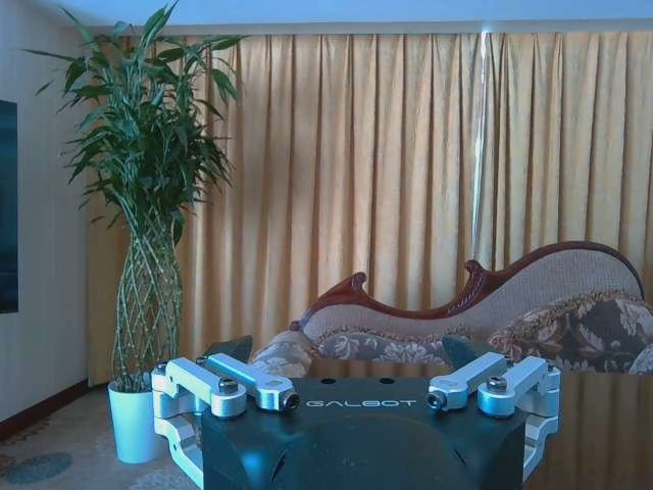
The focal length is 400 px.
> Ranking the spot at (x=148, y=222) and the spot at (x=53, y=400) by distance from the camera, which comes out farther?
Options: the spot at (x=148, y=222) | the spot at (x=53, y=400)
the spot at (x=53, y=400)
> I want to know how far the spot at (x=214, y=26) is from the camera.
Options: 2.34 metres | 1.27 metres | 0.37 metres | 0.69 metres
2.34 metres
> Under 3.5 metres from the camera, the spot at (x=172, y=351)?
Options: No | Yes
Yes
